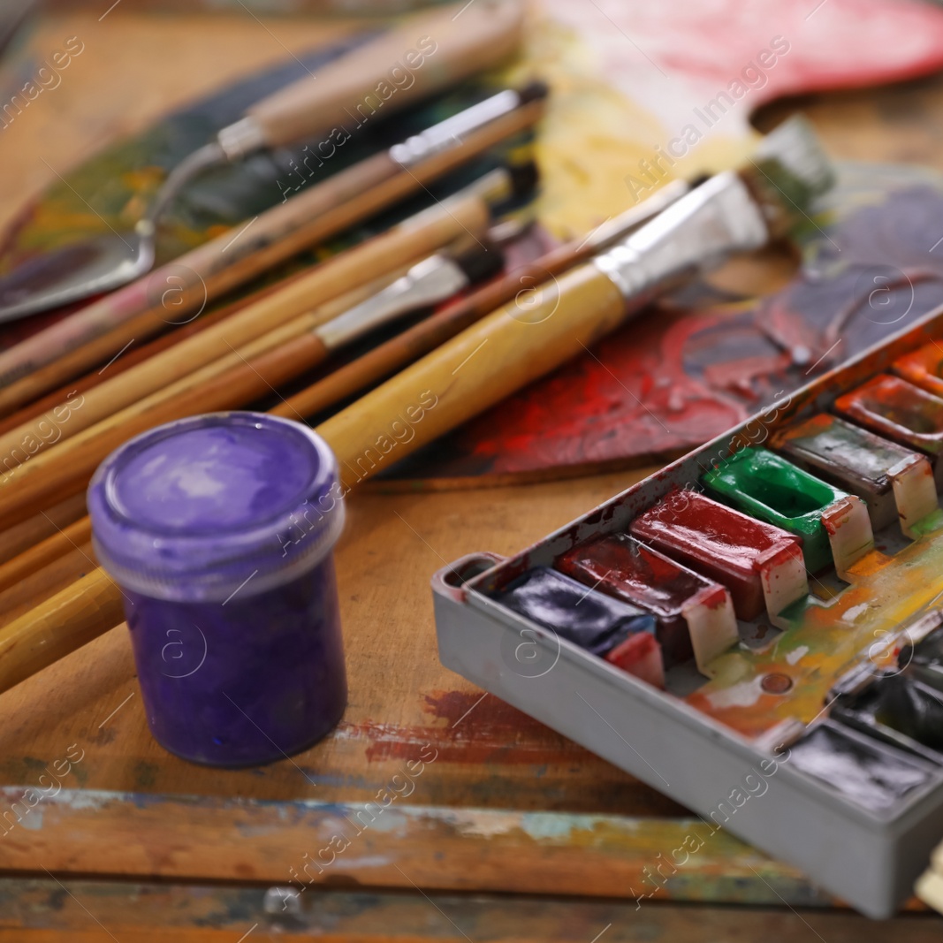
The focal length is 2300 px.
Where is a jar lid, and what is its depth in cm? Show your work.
Position in the image: (216, 506)
Endpoints: (94, 526), (339, 487)
Size in pixels = √((339 - 94)² + (526 - 487)²) = 248 px
Physical size ≈ 4.0 cm
Distance from the camera = focal length × physical size / size in pixels = 2300 × 4.0 / 248 = 37.1 cm
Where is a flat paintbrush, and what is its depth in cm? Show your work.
Position in the image: (468, 311)
Endpoints: (273, 413), (692, 184)
Size in pixels = √((692 - 273)² + (413 - 184)²) = 477 px
Physical size ≈ 9.6 cm
Distance from the camera = focal length × physical size / size in pixels = 2300 × 9.6 / 477 = 46.3 cm
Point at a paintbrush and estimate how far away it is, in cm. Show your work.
Position in the image: (586, 303)
Endpoints: (339, 455), (824, 155)
Size in pixels = √((824 - 339)² + (455 - 155)²) = 570 px
Physical size ≈ 11.7 cm
Distance from the camera = focal length × physical size / size in pixels = 2300 × 11.7 / 570 = 47.2 cm
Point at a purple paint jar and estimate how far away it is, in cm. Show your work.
Position in the image: (226, 582)
Endpoints: (201, 416), (254, 764)
Size in pixels = √((254 - 201)² + (764 - 416)²) = 352 px
Physical size ≈ 5.7 cm
Distance from the camera = focal length × physical size / size in pixels = 2300 × 5.7 / 352 = 37.2 cm
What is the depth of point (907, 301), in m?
0.51
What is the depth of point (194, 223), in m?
0.54
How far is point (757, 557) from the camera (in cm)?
39.6
